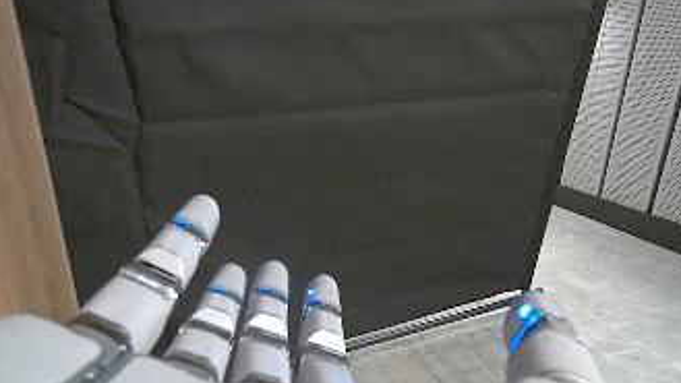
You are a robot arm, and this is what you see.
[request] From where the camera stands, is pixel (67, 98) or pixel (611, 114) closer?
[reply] Of pixel (67, 98) and pixel (611, 114), the lower depth value goes to pixel (67, 98).
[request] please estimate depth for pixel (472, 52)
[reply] The camera sees pixel (472, 52) at a depth of 761 millimeters.
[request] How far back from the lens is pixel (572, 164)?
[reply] The camera is separated from pixel (572, 164) by 1752 millimeters.
